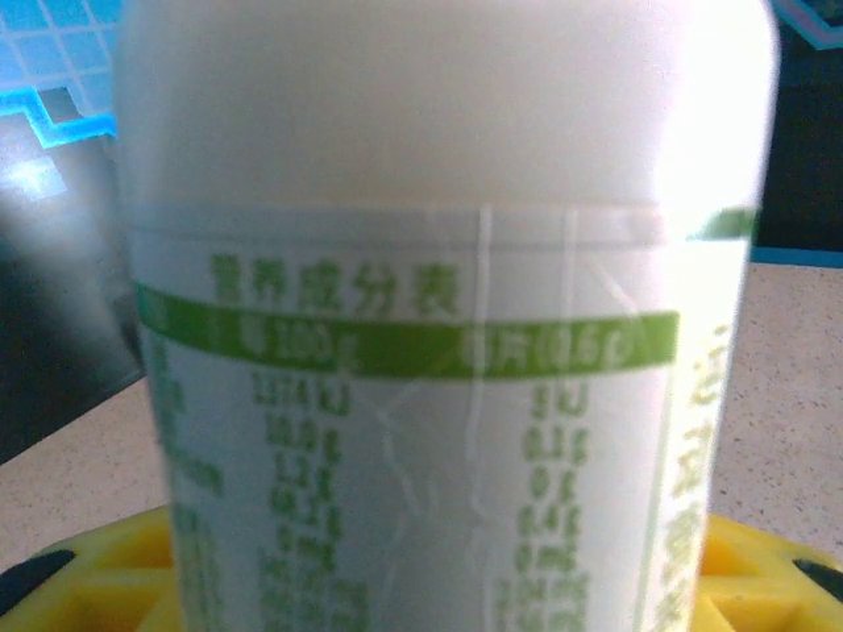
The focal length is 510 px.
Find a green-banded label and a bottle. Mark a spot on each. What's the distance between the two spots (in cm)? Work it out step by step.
Green-banded label: pixel (519, 349), depth ≈ 4.2 cm
Bottle: pixel (440, 236), depth ≈ 4.1 cm
Gap across the image ≈ 1.1 cm
Depth gap = 4.2 - 4.1 = 0.1 cm
Total distance = sqrt(gap across the image^2 + depth gap^2) = sqrt(1.1^2 + 0.1^2) = 1.1 cm
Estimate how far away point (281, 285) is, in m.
0.04
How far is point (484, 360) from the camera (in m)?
0.04
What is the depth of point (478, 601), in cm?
4.3
